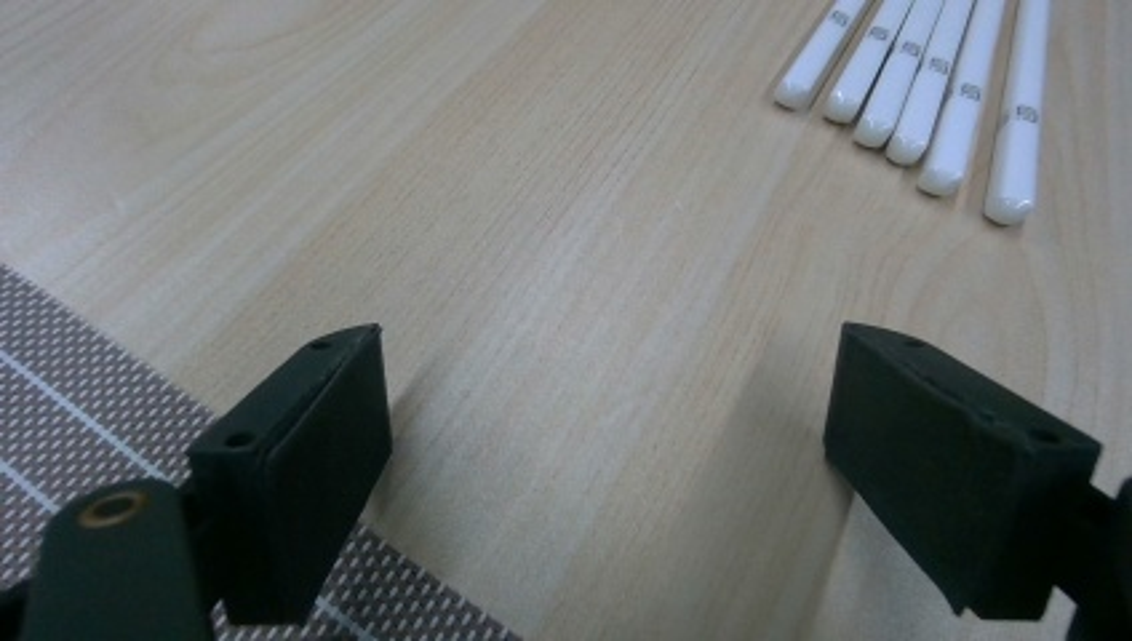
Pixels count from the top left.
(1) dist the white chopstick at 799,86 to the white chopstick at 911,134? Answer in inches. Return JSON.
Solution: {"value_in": 1.1}
